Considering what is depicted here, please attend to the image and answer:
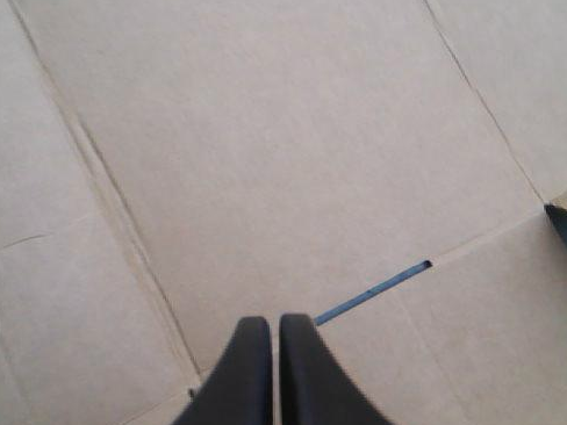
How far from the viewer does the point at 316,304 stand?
9.91 inches

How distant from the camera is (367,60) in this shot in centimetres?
27.1

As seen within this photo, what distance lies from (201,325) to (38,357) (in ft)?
0.221

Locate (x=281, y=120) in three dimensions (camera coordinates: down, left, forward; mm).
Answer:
(-42, 1, 263)

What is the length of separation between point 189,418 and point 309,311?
0.570 ft

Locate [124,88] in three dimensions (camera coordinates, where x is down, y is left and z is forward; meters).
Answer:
(-0.056, 0.071, 0.257)

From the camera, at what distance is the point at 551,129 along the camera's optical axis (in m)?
0.275

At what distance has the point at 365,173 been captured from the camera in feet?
0.862

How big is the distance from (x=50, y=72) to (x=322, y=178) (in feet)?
0.429

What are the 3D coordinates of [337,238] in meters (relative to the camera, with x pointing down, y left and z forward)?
(0.012, -0.024, 0.257)

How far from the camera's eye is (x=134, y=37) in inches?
10.28

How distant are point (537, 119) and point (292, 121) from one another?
0.116 m

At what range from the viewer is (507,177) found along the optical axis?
0.269 m

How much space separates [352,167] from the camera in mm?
263

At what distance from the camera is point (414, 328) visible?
255 mm

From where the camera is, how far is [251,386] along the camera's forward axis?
0.289 feet

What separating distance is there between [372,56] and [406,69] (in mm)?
17

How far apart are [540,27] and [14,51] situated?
0.246 meters
